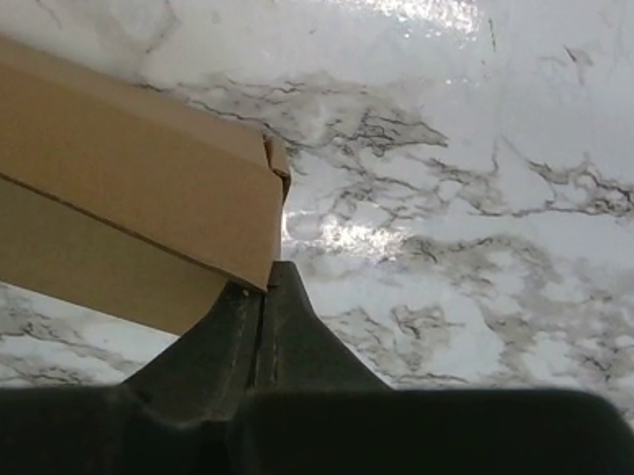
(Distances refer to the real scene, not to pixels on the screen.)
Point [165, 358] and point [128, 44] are 0.182 m apart.
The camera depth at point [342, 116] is 0.264 m.
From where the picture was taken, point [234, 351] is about 0.093 m away.
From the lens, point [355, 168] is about 0.273 m away.
